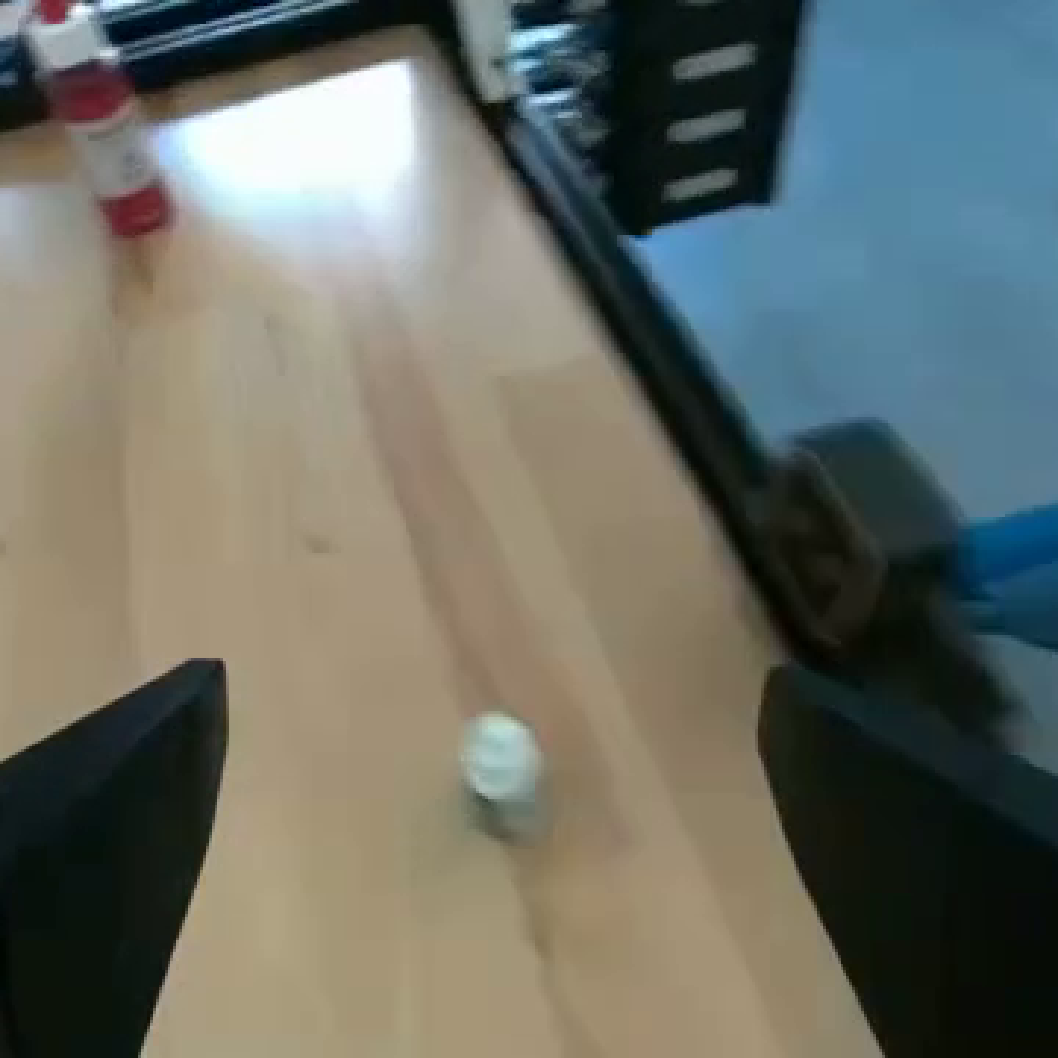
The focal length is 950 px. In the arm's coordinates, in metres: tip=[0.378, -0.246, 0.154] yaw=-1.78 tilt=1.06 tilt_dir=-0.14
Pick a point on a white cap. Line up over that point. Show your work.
White cap: at (501, 759)
Where the gripper would land: (520, 1035)
Error right in the picture ≈ -0.001 m
Error up in the picture ≈ 0.051 m
Picture right, in the arm's axes = (cos(yaw), sin(yaw)) = (cos(-1.78), sin(-1.78)) = (-0.208, -0.978)
Picture up, in the arm's axes = (-sin(yaw), cos(yaw)) = (0.978, -0.208)
Move = error right · picture right + error up · picture up = -0.001 · (-0.208, -0.978) + 0.051 · (0.978, -0.208) = (0.050, -0.010) m
Goal = tip + move = (0.378, -0.246) + (0.050, -0.010) = (0.428, -0.256) m
Length of the move = √(0.050² + (-0.010)²) = 0.051 m
Lined up before the move (within 0.02 m)? 0.051 ≥ 0.02, so no
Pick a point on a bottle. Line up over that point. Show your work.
Bottle: at (77, 60)
Where the gripper would land: (520, 1035)
Error right in the picture ≈ -0.153 m
Error up in the picture ≈ 0.346 m
Picture right, in the arm's axes = (cos(yaw), sin(yaw)) = (cos(-1.78), sin(-1.78)) = (-0.208, -0.978)
Picture up, in the arm's axes = (-sin(yaw), cos(yaw)) = (0.978, -0.208)
Move = error right · picture right + error up · picture up = -0.153 · (-0.208, -0.978) + 0.346 · (0.978, -0.208) = (0.370, 0.078) m
Goal = tip + move = (0.378, -0.246) + (0.370, 0.078) = (0.748, -0.168) m
Length of the move = √(0.370² + 0.078²) = 0.378 m
Lined up before the move (within 0.02 m)? 0.378 ≥ 0.02, so no
